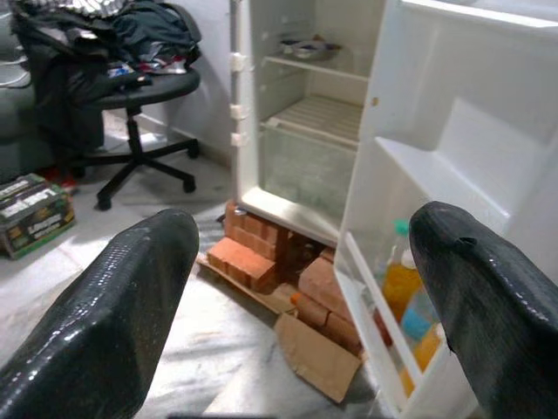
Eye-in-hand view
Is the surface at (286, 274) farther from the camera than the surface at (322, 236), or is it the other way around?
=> The surface at (286, 274) is further.
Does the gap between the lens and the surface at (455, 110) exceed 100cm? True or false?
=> False.
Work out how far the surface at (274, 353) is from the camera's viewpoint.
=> Close to 91.3cm.
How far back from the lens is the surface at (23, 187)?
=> Looks like 116.8cm.
